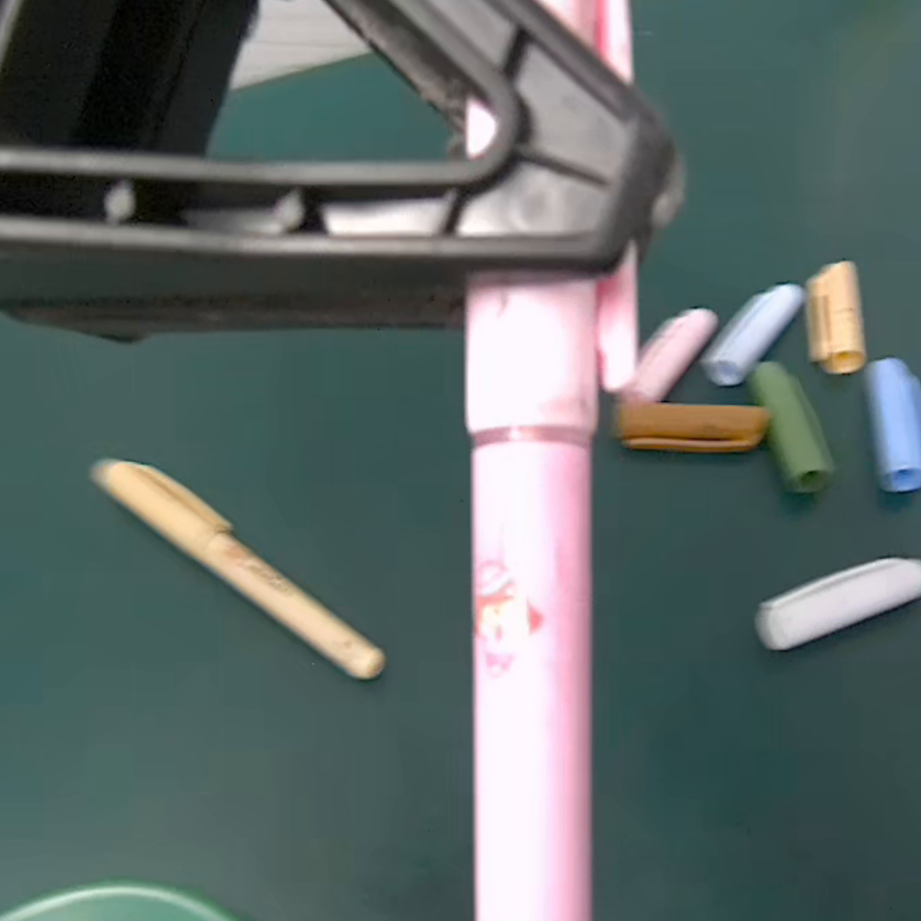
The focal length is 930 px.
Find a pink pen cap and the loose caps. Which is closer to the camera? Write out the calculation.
Pink pen cap: pixel (533, 355), depth ≈ 8.7 cm
Loose caps: pixel (794, 429), depth ≈ 35.8 cm
Comparison: 8.7 < 35.8
Closer: pink pen cap
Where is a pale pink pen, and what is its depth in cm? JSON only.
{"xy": [533, 695], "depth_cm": 8.4}
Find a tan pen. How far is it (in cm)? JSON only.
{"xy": [235, 567], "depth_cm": 32.8}
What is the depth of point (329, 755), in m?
0.293
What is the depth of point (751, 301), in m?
0.421
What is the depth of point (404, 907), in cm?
26.4
